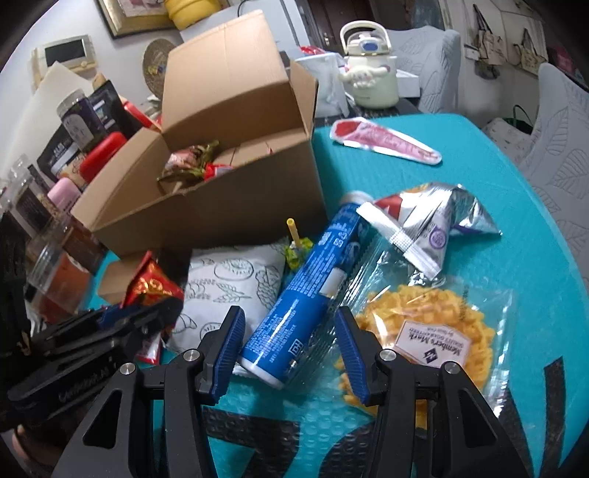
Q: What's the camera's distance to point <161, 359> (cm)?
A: About 15.4 centimetres.
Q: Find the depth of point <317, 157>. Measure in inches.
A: About 10.5 inches.
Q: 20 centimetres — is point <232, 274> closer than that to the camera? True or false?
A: True.
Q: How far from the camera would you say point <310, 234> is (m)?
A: About 0.191 metres.
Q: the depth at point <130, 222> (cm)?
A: About 15.6 centimetres.
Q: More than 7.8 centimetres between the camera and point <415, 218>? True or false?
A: True.
